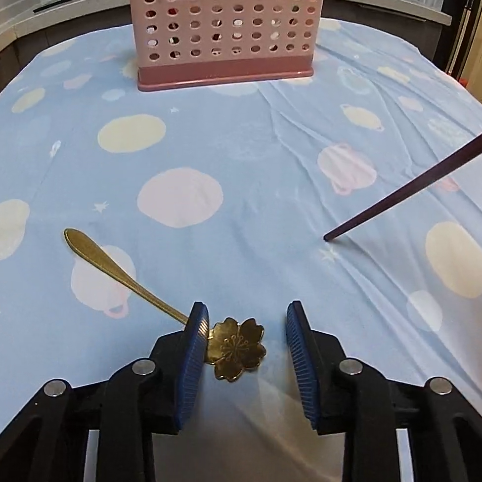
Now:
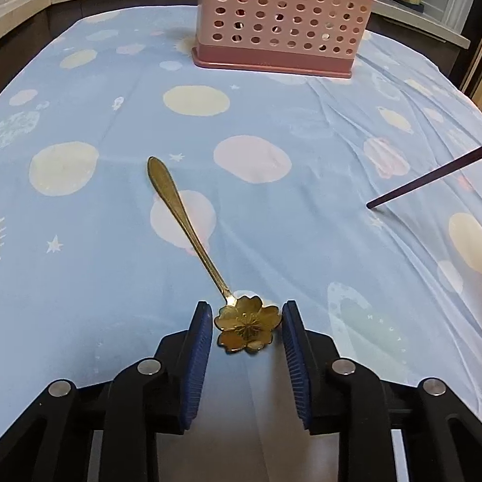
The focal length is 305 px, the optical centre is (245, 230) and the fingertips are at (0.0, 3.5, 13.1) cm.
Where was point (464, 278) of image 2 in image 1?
[444, 309]
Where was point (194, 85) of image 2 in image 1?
[131, 115]
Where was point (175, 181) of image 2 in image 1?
[93, 239]
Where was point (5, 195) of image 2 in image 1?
out of view
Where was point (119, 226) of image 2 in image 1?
[44, 291]
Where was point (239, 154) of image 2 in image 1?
[164, 194]
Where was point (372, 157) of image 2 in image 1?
[328, 171]
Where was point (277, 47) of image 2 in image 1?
[221, 56]
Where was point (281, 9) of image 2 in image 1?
[217, 14]
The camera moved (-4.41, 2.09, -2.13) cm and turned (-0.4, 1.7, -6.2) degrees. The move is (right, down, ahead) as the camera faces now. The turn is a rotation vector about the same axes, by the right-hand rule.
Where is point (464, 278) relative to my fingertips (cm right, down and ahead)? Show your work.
In image 1: (444, 309)
Lens distortion: too large to triangulate
Estimated depth ≈ 15.8 cm
Right of the camera ≈ 14.1 cm
Down from the camera ≈ 3.1 cm
Offset = (right, down, depth) - fingertips = (14.1, 3.1, 15.8) - (0.0, 3.5, 13.1) = (14.1, -0.4, 2.7) cm
Is that point where the fingertips would close? no
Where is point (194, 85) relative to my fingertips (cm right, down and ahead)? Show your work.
In image 1: (131, 115)
Lens distortion: too large to triangulate
Estimated depth ≈ 24.4 cm
Right of the camera ≈ -4.6 cm
Down from the camera ≈ -12.7 cm
Offset = (right, down, depth) - fingertips = (-4.6, -12.7, 24.4) - (0.0, 3.5, 13.1) = (-4.6, -16.2, 11.3) cm
Is that point where the fingertips would close? no
